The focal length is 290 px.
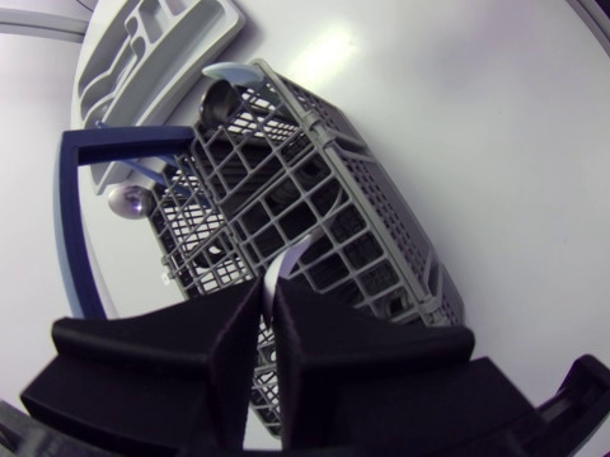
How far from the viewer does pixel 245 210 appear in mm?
152

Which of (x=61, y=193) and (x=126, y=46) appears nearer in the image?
(x=61, y=193)

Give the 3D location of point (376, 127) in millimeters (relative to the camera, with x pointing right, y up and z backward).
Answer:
(62, 84, -228)

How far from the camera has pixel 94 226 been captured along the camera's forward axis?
0.520m

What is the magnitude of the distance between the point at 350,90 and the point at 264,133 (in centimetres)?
13.3

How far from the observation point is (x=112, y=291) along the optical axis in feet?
1.707

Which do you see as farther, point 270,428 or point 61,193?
point 270,428

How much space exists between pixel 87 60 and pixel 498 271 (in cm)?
71.1

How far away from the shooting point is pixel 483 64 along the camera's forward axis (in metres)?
0.174

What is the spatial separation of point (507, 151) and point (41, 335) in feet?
2.496

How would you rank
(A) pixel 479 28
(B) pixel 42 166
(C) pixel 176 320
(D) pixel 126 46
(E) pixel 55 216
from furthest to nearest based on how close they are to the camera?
(B) pixel 42 166
(D) pixel 126 46
(A) pixel 479 28
(E) pixel 55 216
(C) pixel 176 320

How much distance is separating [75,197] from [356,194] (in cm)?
11.8

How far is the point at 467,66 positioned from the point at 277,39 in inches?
7.45

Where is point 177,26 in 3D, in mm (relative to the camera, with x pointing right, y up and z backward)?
(-153, 252, -267)

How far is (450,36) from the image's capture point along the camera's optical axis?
18.0 cm

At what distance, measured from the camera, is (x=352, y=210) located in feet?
0.425

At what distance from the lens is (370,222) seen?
0.122m

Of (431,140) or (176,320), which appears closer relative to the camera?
(176,320)

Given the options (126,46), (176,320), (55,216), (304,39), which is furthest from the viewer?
(126,46)

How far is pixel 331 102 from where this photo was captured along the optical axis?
24.2cm

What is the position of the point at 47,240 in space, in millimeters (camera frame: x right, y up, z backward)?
(-582, -42, -464)

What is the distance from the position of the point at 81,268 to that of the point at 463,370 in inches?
4.32

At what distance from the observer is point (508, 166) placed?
7.20 inches
